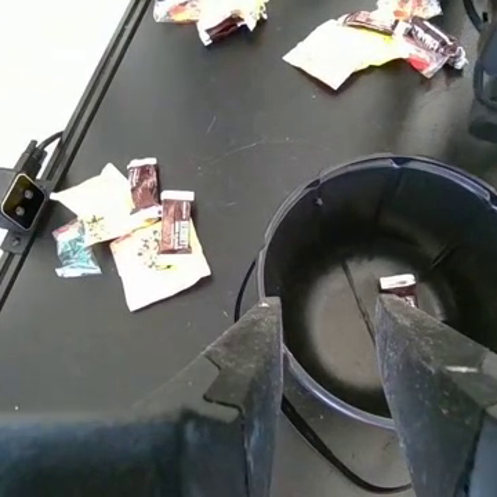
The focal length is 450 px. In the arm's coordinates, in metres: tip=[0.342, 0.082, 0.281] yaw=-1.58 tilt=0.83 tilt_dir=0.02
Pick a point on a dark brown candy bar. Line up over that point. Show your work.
Dark brown candy bar: at (178, 199)
Spot straight below the gripper: (306, 426)
Error right in the image: about -0.117 m
Error up in the image: about 0.198 m
Image right, in the arm's axes = (cos(yaw), sin(yaw)) = (cos(-1.58), sin(-1.58)) = (-0.009, -1.000)
Image up, in the arm's axes = (-sin(yaw), cos(yaw)) = (1.000, -0.009)
Move = error right * image right + error up * image up = -0.117 * (-0.009, -1.000) + 0.198 * (1.000, -0.009) = (0.199, 0.115) m
New position = tip + move = (0.342, 0.082) + (0.199, 0.115) = (0.541, 0.197) m
Distance to move = sqrt(0.199^2 + 0.115^2) = 0.230 m
Lined up already (within 0.02 m)? 0.230 >= 0.02, so no
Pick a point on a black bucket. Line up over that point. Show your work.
Black bucket: at (392, 216)
Spot straight below the gripper: (306, 426)
Error right in the image: about 0.073 m
Error up in the image: about 0.156 m
Image right, in the arm's axes = (cos(yaw), sin(yaw)) = (cos(-1.58), sin(-1.58)) = (-0.009, -1.000)
Image up, in the arm's axes = (-sin(yaw), cos(yaw)) = (1.000, -0.009)
Move = error right * image right + error up * image up = 0.073 * (-0.009, -1.000) + 0.156 * (1.000, -0.009) = (0.155, -0.074) m
New position = tip + move = (0.342, 0.082) + (0.155, -0.074) = (0.497, 0.008) m
Distance to move = sqrt(0.155^2 + (-0.074)^2) = 0.172 m
Lined up already (within 0.02 m)? 0.172 >= 0.02, so no
